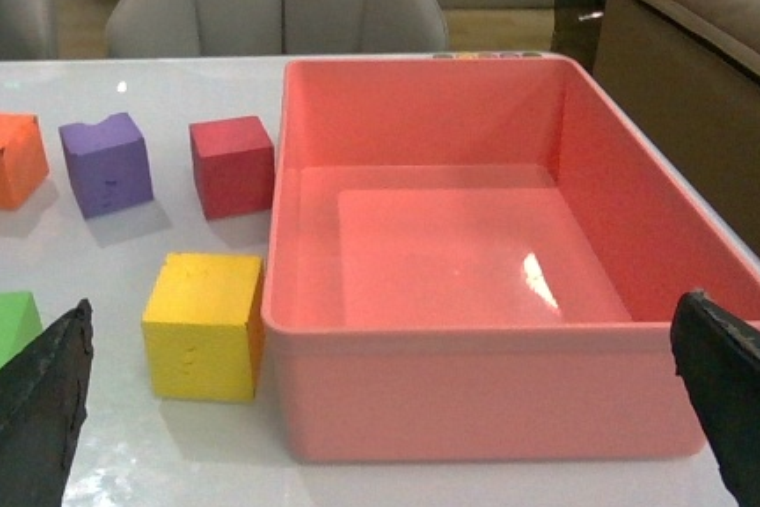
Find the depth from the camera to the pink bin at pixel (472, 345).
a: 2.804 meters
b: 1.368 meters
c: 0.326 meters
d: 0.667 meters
c
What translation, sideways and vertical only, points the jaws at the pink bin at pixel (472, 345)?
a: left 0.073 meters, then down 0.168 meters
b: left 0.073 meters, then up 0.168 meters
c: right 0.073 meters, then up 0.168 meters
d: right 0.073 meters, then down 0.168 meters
d
